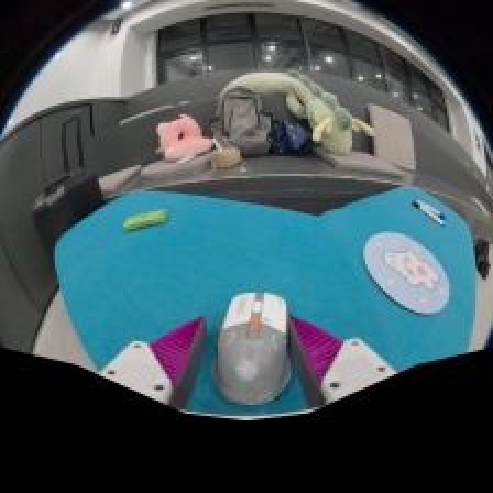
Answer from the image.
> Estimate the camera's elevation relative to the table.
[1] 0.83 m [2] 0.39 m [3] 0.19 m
3
